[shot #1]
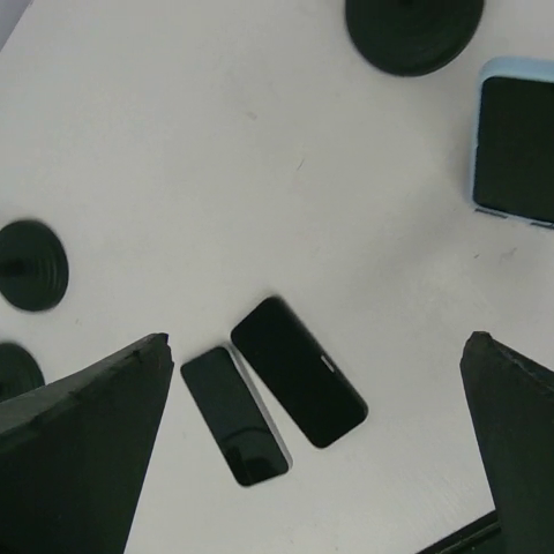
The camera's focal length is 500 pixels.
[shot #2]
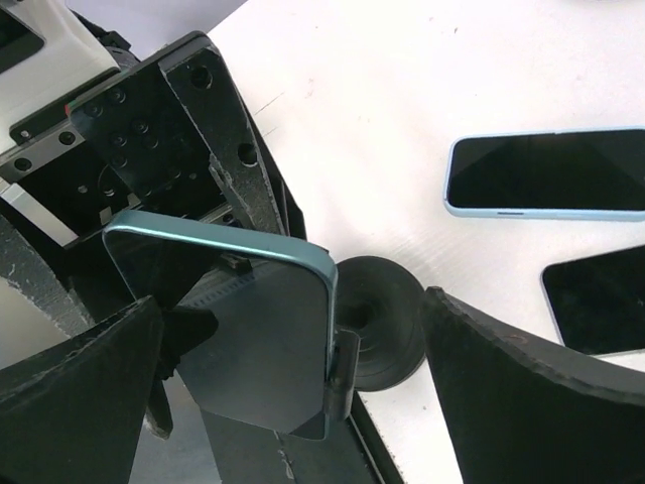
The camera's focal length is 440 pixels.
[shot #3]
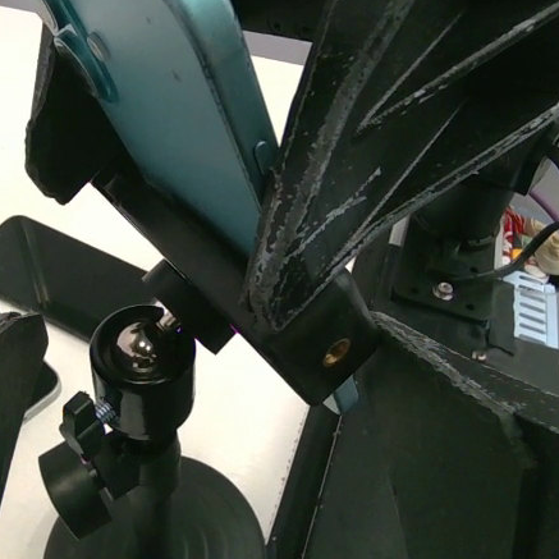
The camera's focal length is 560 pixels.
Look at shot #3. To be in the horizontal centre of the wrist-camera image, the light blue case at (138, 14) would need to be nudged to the right.
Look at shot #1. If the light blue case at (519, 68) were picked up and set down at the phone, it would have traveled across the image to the left.
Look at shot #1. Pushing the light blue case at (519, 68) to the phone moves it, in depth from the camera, farther
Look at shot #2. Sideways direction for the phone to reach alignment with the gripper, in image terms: left.
